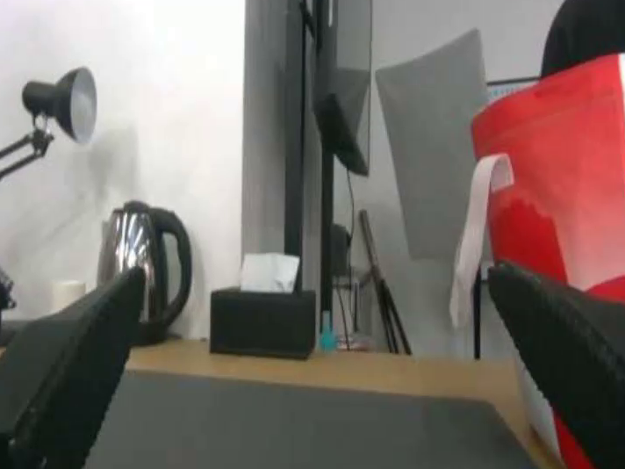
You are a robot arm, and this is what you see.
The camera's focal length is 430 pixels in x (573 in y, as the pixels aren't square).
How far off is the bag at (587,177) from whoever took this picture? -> 32.8 cm or so.
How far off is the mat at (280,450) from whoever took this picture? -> 43.1 cm or so.
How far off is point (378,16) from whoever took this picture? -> 321.2 cm or so.
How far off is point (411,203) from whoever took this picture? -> 195.3 cm or so.
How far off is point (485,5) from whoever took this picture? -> 303.5 cm or so.
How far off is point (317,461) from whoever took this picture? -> 41.4 cm or so.
